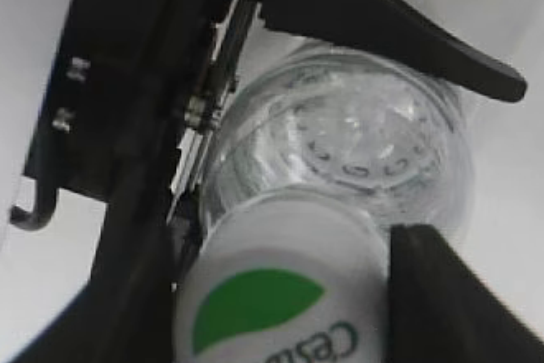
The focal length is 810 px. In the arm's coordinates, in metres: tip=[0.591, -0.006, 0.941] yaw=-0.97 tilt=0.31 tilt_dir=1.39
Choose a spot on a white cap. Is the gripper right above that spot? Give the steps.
White cap: pixel (281, 347)
Going straight down, the gripper lands at: (284, 286)
Error right in the image ≈ 0.002 m
Error up in the image ≈ -0.002 m
Image right, in the arm's axes = (cos(yaw), sin(yaw)) = (cos(-0.97), sin(-0.97)) = (0.565, -0.825)
Image up, in the arm's axes = (-sin(yaw), cos(yaw)) = (0.825, 0.565)
Move = error right × image right + error up × image up = 0.002 × (0.565, -0.825) + (-0.002) × (0.825, 0.565) = (-0.001, -0.003) m
Goal = tip + move = (0.591, -0.006) + (-0.001, -0.003) = (0.590, -0.009) m
Distance to move = √((-0.001)² + (-0.003)²) = 0.003 m
Lined up (within 0.02 m)? 0.003 < 0.02, so yes
